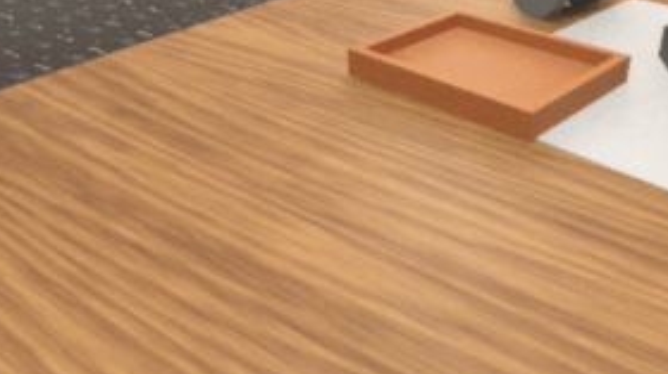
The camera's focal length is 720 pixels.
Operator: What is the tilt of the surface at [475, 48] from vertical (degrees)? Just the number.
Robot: 90
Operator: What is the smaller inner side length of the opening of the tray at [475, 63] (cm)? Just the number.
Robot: 12
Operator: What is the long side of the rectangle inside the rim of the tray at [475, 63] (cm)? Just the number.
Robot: 15
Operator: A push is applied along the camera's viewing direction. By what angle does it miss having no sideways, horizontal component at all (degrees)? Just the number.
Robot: 58
